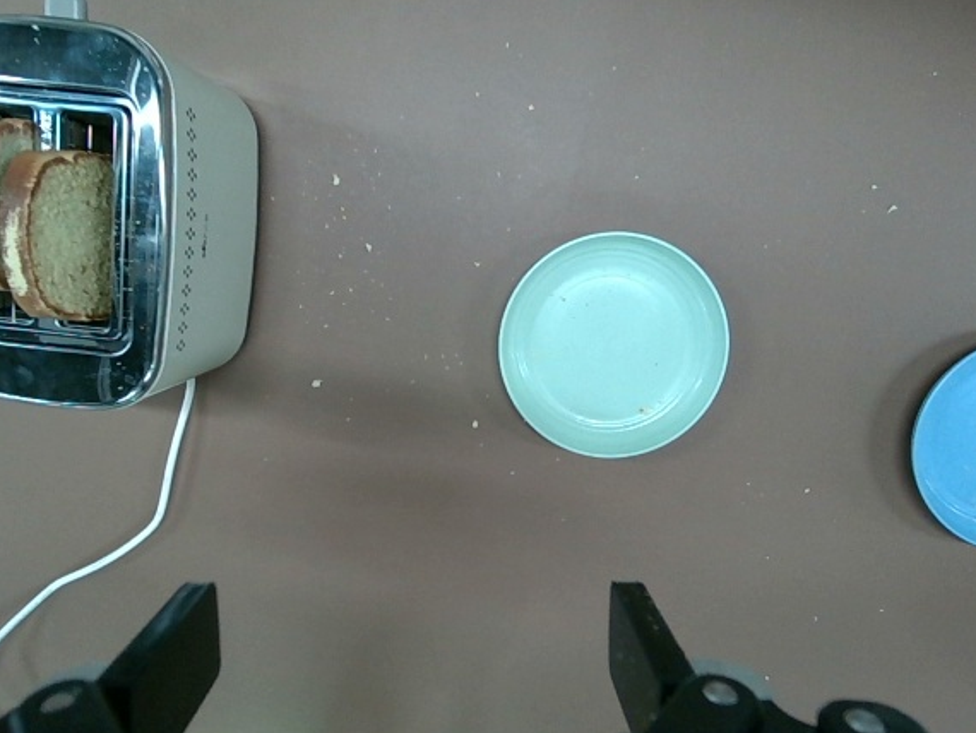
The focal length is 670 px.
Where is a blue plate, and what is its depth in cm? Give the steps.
Pixel: (956, 435)
Edges: (956, 363), (956, 535)
Apparent span = 535 - 363 = 172 px
Actual span ≈ 15.5 cm
Depth = focal length × actual span / apparent span = 670 × 15.5 / 172 = 60.4 cm
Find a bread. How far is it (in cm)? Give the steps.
Pixel: (59, 192)
Edges: (57, 151), (57, 317)
Apparent span = 317 - 151 = 166 px
Actual span ≈ 10.0 cm
Depth = focal length × actual span / apparent span = 670 × 10.0 / 166 = 40.4 cm
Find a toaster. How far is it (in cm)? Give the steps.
Pixel: (96, 89)
Edges: (95, 23), (95, 406)
Apparent span = 406 - 23 = 383 px
Actual span ≈ 24.2 cm
Depth = focal length × actual span / apparent span = 670 × 24.2 / 383 = 42.3 cm
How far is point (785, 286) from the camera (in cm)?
58.0
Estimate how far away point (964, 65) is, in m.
0.55
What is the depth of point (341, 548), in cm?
63.7
